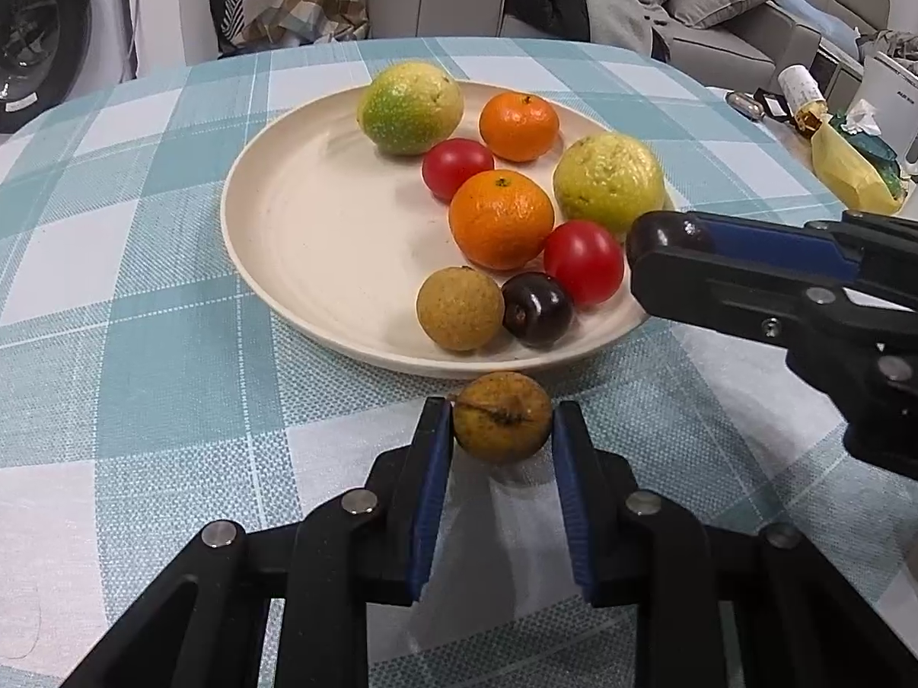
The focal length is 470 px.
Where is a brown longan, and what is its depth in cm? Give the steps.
Pixel: (460, 310)
Edge pixels: (416, 312), (503, 309)
Size in pixels = sqrt((503 - 416)^2 + (312 - 309)^2) = 87 px
Actual size: about 2.7 cm
Distance = focal length * actual size / size in pixels = 470 * 2.7 / 87 = 14.6 cm
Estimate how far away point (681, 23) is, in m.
1.140
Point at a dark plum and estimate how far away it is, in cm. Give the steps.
Pixel: (536, 310)
Edge pixels: (507, 281), (562, 336)
Size in pixels = sqrt((562 - 507)^2 + (336 - 281)^2) = 78 px
Actual size: about 2.6 cm
Distance = focal length * actual size / size in pixels = 470 * 2.6 / 78 = 15.7 cm
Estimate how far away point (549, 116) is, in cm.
23.0
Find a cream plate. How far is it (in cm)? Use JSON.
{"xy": [310, 241], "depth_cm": 18.1}
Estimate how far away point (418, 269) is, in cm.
18.1
